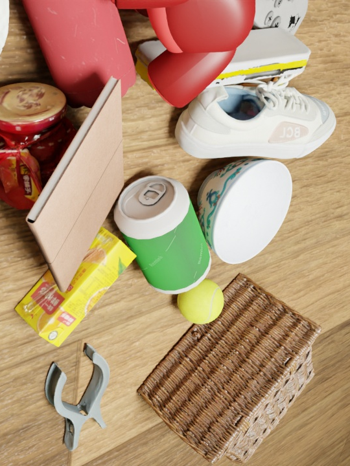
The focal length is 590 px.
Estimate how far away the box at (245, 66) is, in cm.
64.4
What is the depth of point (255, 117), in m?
0.67
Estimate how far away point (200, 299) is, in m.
0.81
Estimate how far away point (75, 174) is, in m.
0.55
